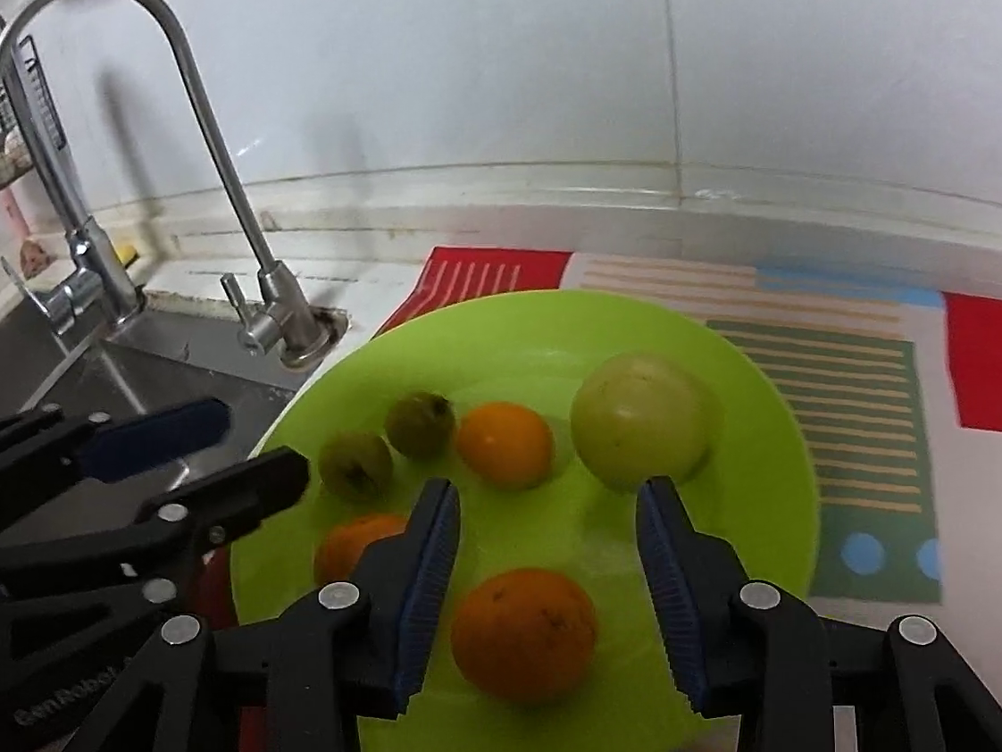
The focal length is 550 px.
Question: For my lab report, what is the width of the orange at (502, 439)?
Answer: 37 millimetres

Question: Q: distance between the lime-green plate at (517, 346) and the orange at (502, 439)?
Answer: 70 millimetres

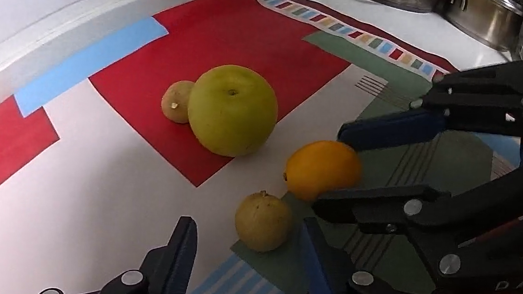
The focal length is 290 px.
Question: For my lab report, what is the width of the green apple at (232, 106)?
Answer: 47 millimetres

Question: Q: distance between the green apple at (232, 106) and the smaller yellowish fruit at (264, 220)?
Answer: 56 millimetres

